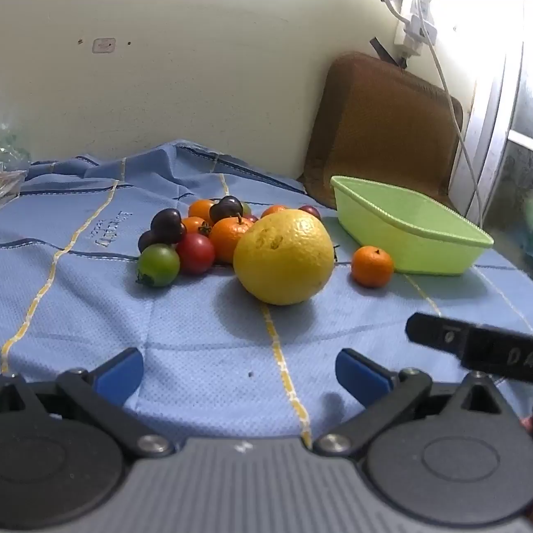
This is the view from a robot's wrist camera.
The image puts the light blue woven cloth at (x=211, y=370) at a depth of 6.0 inches.
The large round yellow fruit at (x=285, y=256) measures 2.5 inches across.
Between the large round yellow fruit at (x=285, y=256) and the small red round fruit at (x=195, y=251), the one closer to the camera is the large round yellow fruit.
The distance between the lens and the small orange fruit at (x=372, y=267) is 9.2 inches.
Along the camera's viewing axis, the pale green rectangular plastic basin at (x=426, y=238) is 9.1 inches out.
